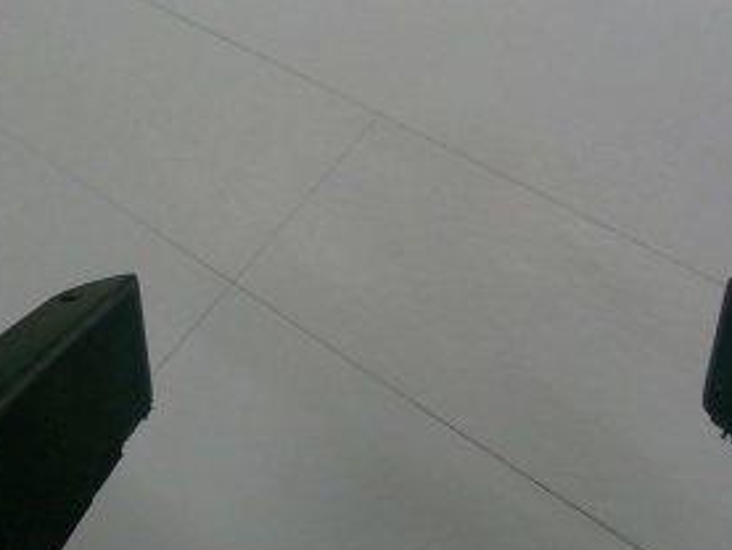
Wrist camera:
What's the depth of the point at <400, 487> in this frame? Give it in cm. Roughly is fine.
17 cm
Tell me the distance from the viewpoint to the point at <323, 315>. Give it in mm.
199 mm
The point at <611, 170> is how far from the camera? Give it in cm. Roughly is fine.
22 cm
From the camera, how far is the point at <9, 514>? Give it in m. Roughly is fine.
0.06 m
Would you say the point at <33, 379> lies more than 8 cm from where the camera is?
no
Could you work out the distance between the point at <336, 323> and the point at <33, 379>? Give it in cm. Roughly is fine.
13 cm
